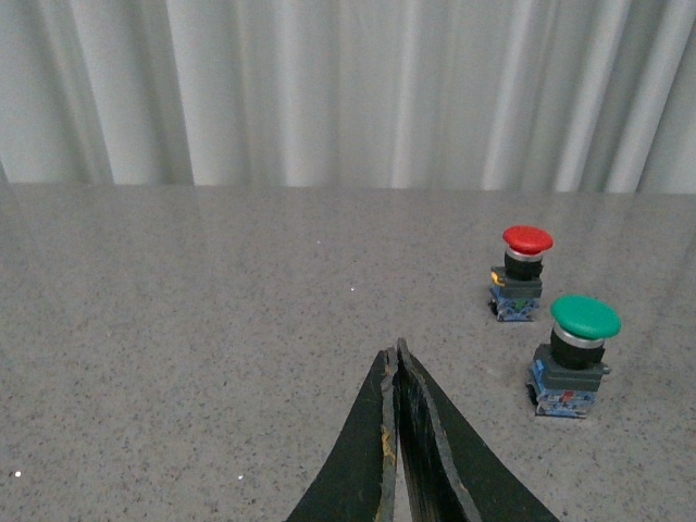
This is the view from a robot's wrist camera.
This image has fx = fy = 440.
Measured from the camera, the green button at x=583, y=315 is 251 mm away.
The red button at x=527, y=239 has a width of 36 mm.
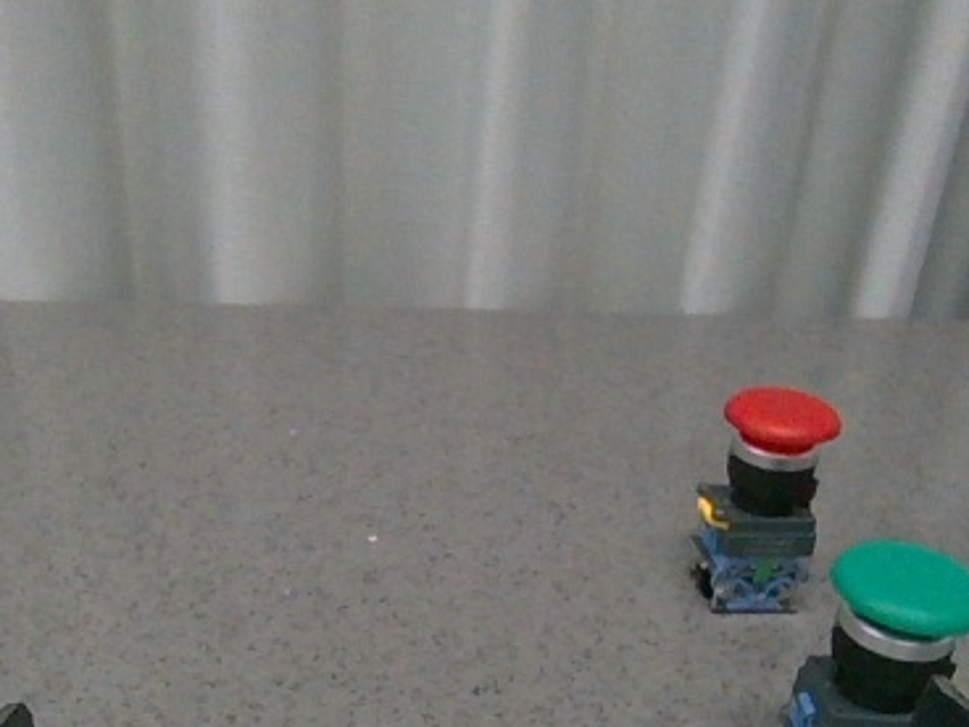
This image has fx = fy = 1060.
Measured from the camera, the green button at x=904, y=586 is 264 mm away.
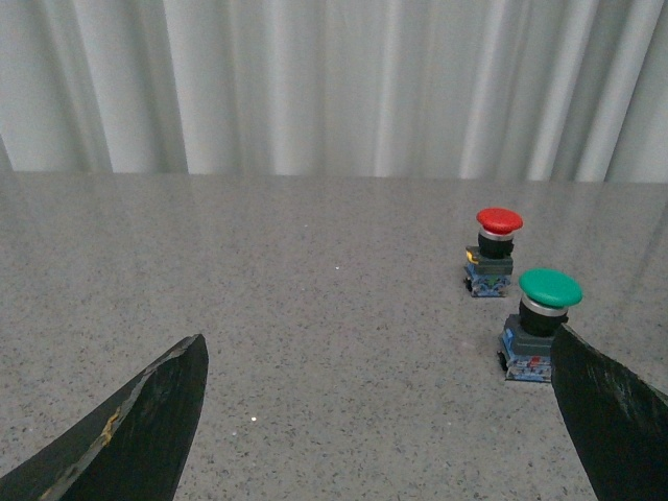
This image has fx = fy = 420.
Measured from the camera, the green button at x=550, y=287 is 263 mm away.
